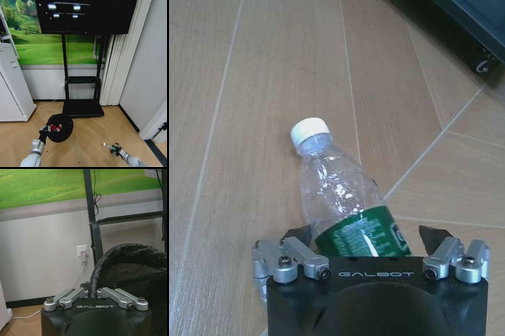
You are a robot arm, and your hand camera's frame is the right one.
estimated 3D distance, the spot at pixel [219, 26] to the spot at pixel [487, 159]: 39.4cm
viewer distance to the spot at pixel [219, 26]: 27.6cm
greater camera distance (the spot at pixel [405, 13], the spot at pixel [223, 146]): the spot at pixel [405, 13]
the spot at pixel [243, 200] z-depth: 20.4cm
